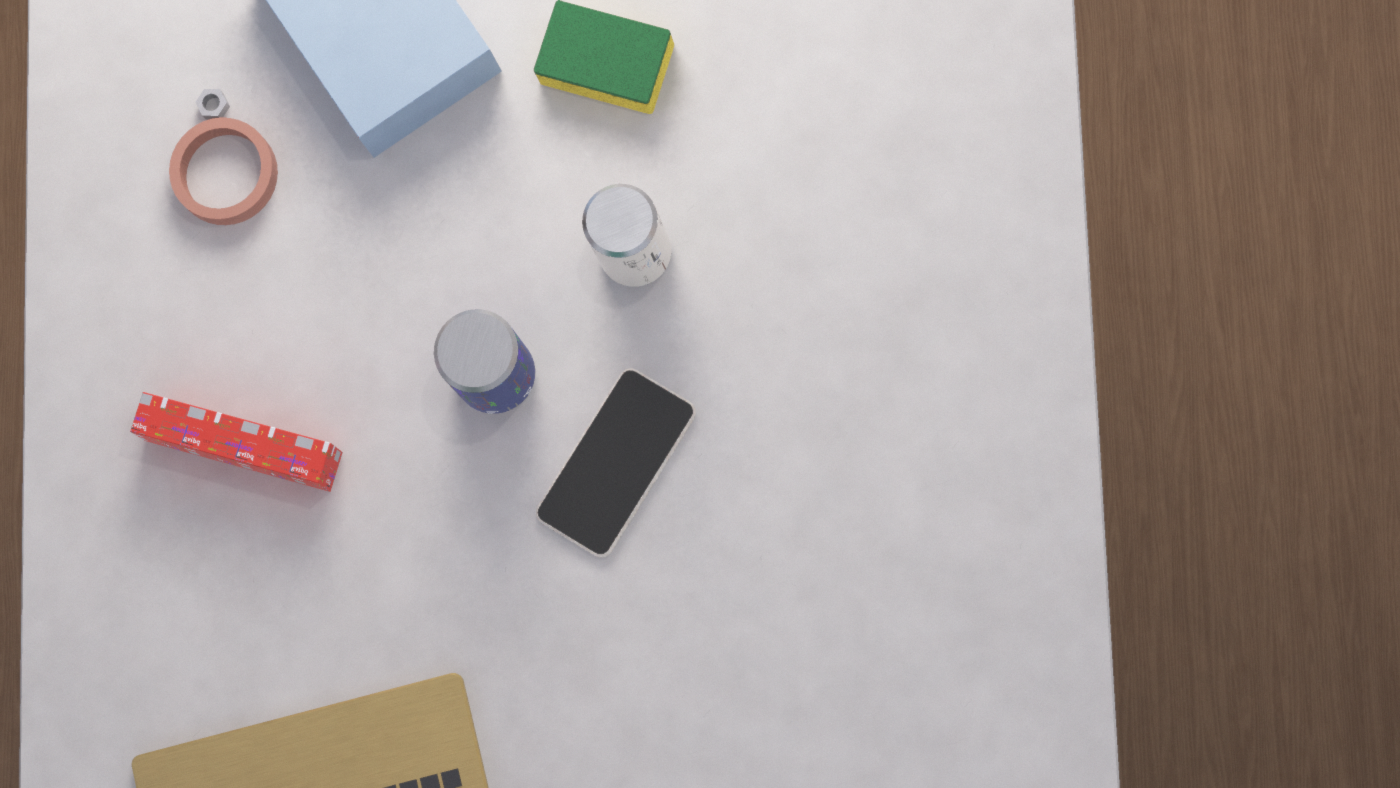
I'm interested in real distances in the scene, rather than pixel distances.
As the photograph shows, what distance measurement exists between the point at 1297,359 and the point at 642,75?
1120 millimetres

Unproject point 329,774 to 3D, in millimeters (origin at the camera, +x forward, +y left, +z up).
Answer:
(2628, 326, -335)

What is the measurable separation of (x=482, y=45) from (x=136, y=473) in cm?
49.9

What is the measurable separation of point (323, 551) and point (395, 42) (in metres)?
0.462

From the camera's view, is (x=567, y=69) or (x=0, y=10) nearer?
(x=567, y=69)

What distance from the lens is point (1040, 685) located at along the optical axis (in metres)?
2.596

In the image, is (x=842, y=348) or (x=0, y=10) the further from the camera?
(x=0, y=10)

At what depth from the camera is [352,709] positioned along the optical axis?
2637mm

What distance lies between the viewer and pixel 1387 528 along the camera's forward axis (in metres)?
3.440

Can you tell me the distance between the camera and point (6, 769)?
139.44 inches

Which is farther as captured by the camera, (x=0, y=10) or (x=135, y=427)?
(x=0, y=10)

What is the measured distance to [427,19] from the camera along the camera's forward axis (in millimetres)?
2691

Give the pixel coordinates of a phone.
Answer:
(615, 462)

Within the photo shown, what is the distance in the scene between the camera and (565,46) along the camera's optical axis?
2.704 metres

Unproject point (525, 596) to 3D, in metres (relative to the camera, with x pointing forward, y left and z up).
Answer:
(2.653, 0.155, -0.180)

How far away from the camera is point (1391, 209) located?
138.14 inches

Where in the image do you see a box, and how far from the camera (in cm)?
[236, 441], 265.3 cm

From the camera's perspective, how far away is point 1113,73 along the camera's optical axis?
3571 millimetres

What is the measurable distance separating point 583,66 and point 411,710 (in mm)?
598
